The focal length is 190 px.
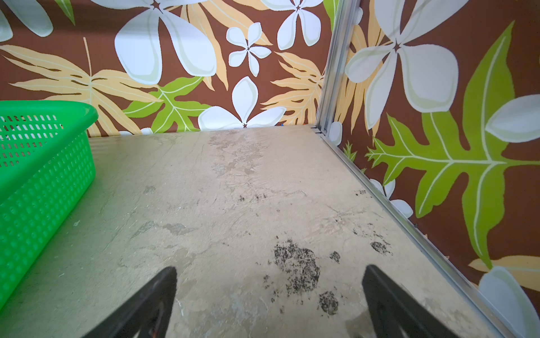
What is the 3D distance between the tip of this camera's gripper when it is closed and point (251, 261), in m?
0.13

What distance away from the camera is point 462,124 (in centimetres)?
23.9

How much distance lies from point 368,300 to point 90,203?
0.34 metres

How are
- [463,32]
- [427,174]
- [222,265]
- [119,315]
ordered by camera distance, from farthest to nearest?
[427,174]
[463,32]
[222,265]
[119,315]

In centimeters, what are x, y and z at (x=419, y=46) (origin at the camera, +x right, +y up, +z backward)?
(22.5, 17.0, -28.2)

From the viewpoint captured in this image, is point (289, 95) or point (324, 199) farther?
point (289, 95)

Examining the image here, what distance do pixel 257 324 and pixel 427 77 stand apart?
0.37 meters

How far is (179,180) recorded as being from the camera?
1.008 feet

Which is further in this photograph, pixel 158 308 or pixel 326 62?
pixel 326 62

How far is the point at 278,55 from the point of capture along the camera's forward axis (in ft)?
1.44

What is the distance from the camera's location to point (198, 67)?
413 mm

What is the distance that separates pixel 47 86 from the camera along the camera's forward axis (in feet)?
1.21

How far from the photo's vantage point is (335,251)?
0.23 m

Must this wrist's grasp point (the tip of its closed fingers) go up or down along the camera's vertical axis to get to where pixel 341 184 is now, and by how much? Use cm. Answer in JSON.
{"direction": "up", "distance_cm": 2.5}

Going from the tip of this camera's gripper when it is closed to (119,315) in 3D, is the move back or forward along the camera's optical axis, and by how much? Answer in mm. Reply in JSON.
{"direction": "back", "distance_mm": 31}

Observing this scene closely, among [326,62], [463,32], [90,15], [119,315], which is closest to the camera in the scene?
[119,315]

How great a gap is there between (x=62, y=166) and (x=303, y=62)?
46.9 cm

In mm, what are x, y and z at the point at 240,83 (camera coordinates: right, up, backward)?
(-68, 189, -453)

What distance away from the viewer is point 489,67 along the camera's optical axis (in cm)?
21.0

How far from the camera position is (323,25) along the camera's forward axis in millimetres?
428

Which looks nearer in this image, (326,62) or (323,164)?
(323,164)

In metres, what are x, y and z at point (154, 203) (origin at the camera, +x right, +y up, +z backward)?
(-0.160, -0.046, -0.266)

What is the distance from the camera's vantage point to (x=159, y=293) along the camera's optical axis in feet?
0.27

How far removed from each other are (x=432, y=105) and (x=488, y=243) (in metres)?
0.18

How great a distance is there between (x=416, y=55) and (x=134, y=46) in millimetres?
498

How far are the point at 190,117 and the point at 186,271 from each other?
362 millimetres

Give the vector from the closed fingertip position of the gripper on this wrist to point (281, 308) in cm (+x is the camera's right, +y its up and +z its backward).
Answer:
(1.1, -7.2, -8.3)
